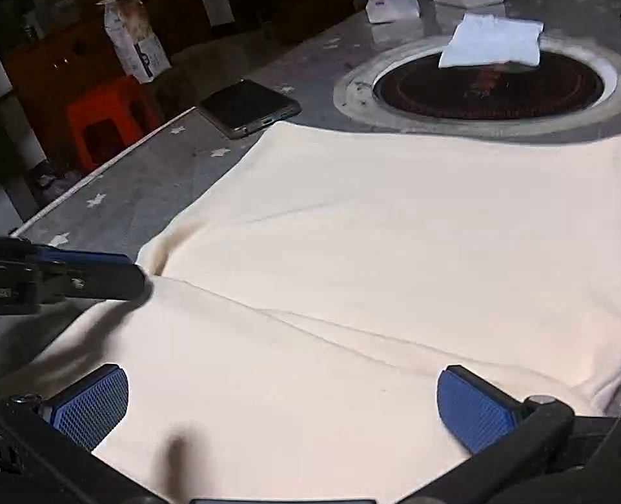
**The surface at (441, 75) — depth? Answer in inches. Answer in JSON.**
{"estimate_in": 18.7}

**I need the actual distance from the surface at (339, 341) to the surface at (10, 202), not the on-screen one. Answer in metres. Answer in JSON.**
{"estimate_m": 2.075}

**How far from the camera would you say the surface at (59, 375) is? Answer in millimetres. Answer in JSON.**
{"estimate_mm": 222}

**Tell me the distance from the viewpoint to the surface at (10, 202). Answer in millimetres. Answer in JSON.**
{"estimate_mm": 1791}

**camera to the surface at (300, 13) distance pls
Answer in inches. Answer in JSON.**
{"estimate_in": 141.1}

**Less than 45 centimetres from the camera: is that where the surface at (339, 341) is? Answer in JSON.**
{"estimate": true}

